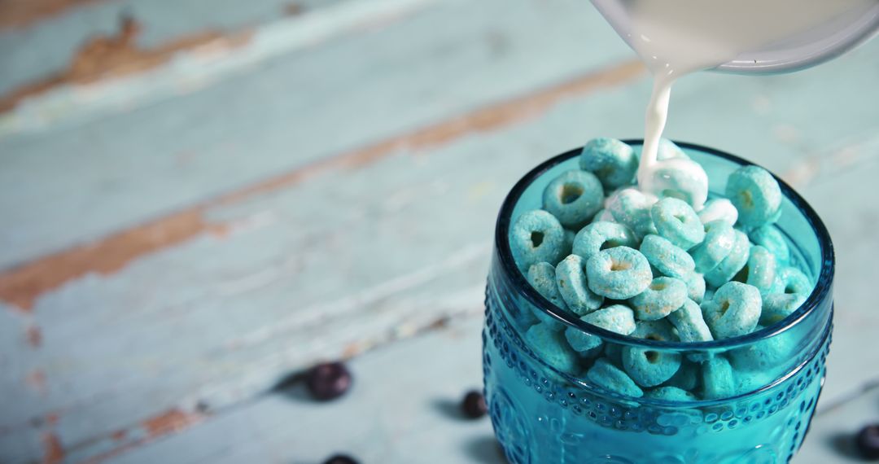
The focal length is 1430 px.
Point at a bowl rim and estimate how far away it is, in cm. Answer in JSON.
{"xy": [663, 344], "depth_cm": 30.4}
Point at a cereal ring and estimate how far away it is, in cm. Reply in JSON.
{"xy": [677, 181], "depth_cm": 33.7}
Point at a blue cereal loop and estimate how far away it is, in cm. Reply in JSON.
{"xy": [602, 238], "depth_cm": 32.4}
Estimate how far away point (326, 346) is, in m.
0.451
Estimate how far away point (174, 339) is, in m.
0.458
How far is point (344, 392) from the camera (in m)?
0.433
